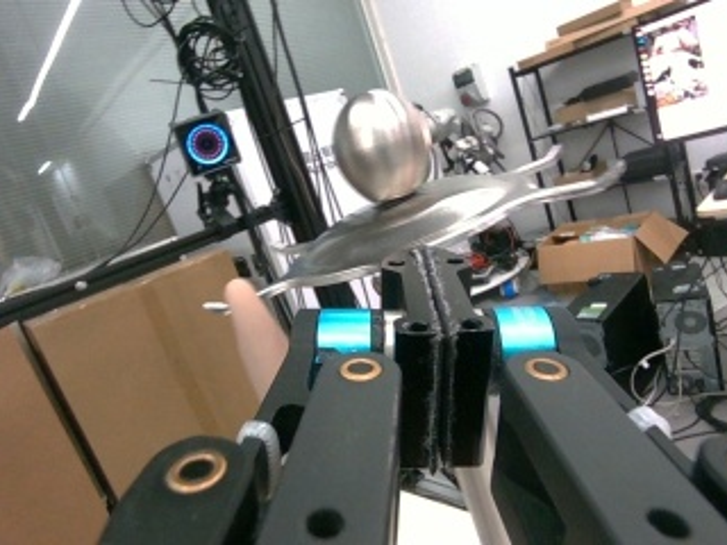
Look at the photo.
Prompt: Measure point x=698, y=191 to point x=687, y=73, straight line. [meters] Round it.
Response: 1.5 m

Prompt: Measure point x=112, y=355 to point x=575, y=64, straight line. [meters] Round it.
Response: 2.9 m

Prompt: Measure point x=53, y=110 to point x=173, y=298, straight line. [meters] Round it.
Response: 1.4 m

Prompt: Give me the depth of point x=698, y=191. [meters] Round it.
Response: 2.7 m

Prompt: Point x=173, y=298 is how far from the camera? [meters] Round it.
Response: 1.9 m

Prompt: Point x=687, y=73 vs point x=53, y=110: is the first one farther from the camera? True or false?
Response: false

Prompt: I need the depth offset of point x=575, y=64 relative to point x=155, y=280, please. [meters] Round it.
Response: 1.0 m

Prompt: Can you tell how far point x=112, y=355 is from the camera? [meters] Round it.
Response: 1.8 m

